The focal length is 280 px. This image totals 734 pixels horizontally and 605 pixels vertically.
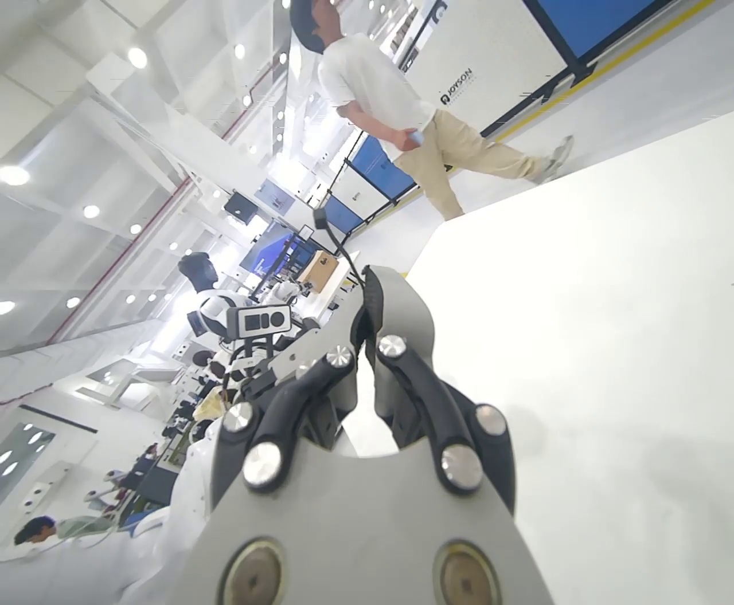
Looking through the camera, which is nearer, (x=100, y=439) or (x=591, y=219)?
(x=591, y=219)

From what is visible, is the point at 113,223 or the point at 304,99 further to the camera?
the point at 304,99

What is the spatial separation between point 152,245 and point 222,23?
157.95 inches

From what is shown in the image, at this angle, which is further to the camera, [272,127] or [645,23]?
[272,127]

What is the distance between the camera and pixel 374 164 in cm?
336.2

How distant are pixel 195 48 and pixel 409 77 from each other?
4.062 m

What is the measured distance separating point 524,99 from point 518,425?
2.614 meters

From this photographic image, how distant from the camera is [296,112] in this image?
5443 millimetres

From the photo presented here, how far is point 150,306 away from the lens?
5461 millimetres

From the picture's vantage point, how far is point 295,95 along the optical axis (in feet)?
17.446

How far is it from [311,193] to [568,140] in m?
5.103

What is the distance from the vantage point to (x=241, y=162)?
13.821ft

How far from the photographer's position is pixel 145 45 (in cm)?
348.7

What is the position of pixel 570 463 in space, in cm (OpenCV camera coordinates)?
(17.1, 15.0, 22.3)

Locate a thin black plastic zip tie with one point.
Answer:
(320, 219)

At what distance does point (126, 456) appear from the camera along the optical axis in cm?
441.2

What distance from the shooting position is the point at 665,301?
23.3 cm

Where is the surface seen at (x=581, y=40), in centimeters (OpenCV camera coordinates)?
(131.0, -156.6, 161.1)
